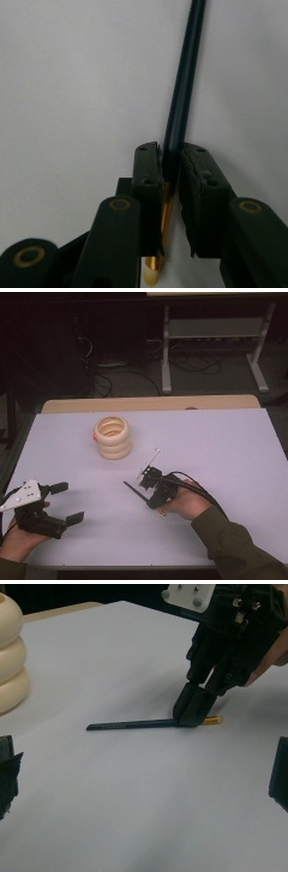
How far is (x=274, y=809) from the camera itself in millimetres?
226

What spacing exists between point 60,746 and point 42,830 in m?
0.083

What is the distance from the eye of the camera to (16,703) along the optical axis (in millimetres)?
255

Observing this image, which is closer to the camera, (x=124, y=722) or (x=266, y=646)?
(x=266, y=646)

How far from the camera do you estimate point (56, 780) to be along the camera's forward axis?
20.7 cm

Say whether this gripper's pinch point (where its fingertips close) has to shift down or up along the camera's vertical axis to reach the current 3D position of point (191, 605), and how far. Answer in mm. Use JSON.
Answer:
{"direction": "up", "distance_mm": 102}

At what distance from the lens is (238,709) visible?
1.118 feet

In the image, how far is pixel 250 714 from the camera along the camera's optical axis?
33.7 centimetres

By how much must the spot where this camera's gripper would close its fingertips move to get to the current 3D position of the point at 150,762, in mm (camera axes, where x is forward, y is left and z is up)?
(128, -7, -24)

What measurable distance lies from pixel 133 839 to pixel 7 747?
0.435 feet

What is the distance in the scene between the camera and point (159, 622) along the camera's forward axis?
0.568m

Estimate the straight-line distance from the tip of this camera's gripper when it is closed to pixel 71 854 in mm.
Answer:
101

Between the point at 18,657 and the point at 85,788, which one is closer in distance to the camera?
the point at 85,788

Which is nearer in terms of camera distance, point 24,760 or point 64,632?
point 24,760

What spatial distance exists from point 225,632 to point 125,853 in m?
0.198

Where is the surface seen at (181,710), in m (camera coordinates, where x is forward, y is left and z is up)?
(0.278, -0.039, 0.018)

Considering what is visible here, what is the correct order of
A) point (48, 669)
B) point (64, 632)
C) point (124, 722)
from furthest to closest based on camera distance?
point (64, 632) → point (48, 669) → point (124, 722)

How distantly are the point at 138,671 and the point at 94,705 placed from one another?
113mm

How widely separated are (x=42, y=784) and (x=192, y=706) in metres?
0.160

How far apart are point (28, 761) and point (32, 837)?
2.81 inches

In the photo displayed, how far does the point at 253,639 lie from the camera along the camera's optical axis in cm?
22.2

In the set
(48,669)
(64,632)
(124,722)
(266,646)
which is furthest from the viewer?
(64,632)

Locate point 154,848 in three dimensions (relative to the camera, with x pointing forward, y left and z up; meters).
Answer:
(0.179, -0.007, -0.082)

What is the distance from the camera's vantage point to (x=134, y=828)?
0.616ft

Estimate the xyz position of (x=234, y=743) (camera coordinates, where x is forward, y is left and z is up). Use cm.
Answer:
(28.6, -9.5, -1.6)

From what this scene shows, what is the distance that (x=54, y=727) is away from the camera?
0.836ft

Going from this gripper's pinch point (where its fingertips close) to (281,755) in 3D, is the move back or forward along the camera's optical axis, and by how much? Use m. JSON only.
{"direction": "back", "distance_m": 0.023}
